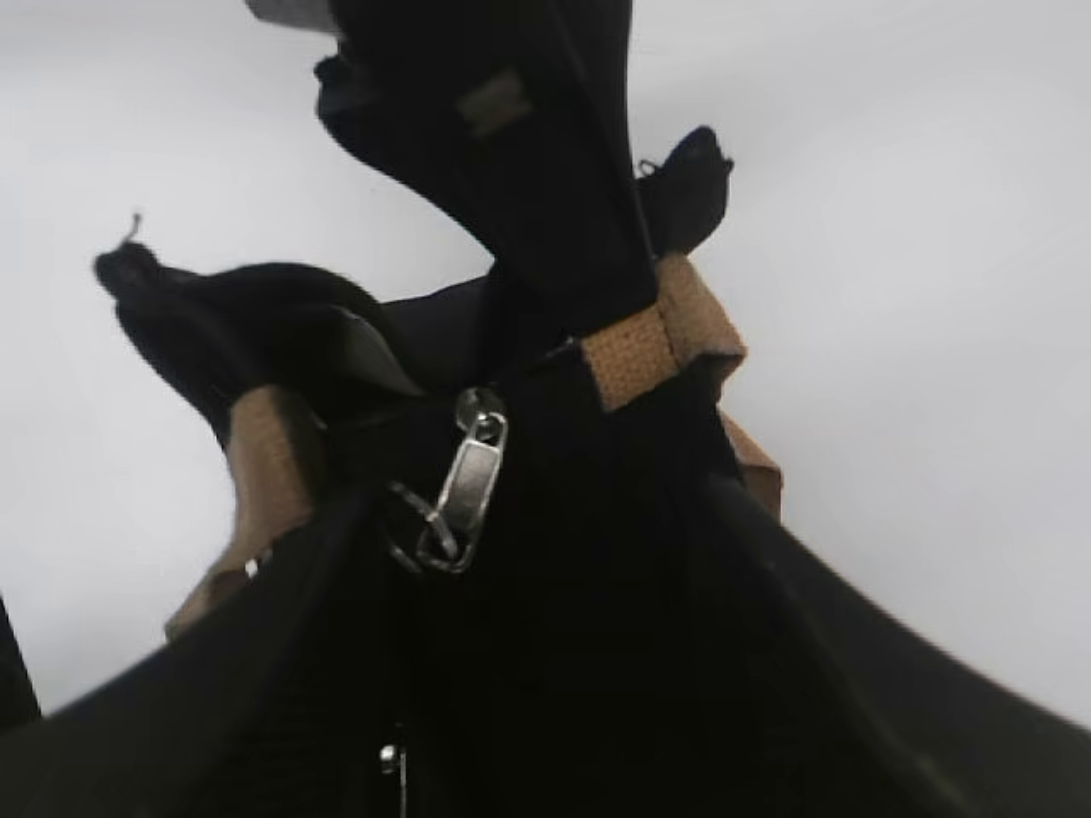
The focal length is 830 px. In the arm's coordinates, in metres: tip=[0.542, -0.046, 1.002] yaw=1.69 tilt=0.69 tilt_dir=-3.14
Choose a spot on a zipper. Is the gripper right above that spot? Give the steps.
Zipper: at (469, 478)
Spot straight below the gripper: (522, 561)
Gap right in the picture ≈ -0.010 m
Gap up in the picture ≈ 0.014 m
Picture right, in the arm's axes = (cos(yaw), sin(yaw)) = (cos(1.69), sin(1.69)) = (-0.119, 0.993)
Picture up, in the arm's axes = (-sin(yaw), cos(yaw)) = (-0.993, -0.119)
Move = gap right × picture right + gap up × picture up = -0.010 × (-0.119, 0.993) + 0.014 × (-0.993, -0.119) = (-0.013, -0.012) m
New position = tip + move = (0.542, -0.046) + (-0.013, -0.012) = (0.529, -0.058) m
Distance to move = √((-0.013)² + (-0.012)²) = 0.018 m
Lined up (within 0.02 m)? 0.018 < 0.02, so yes
